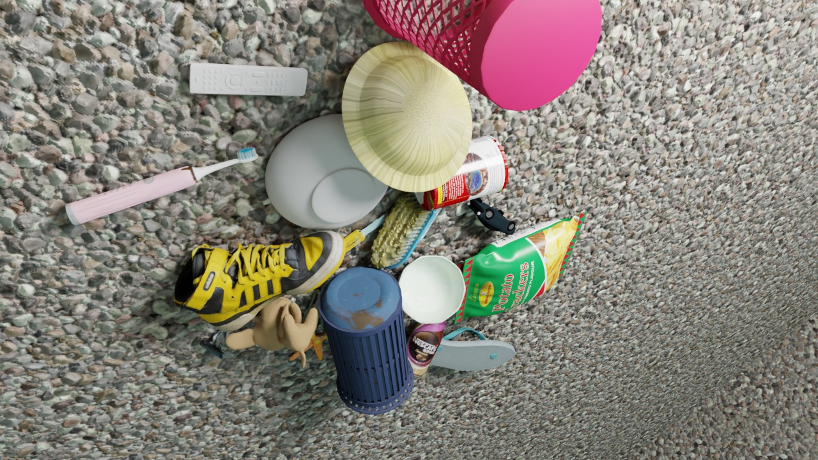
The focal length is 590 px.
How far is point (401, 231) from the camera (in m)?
0.884
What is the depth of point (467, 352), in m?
1.189
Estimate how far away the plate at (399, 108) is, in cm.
70.2
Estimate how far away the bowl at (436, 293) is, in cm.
99.9
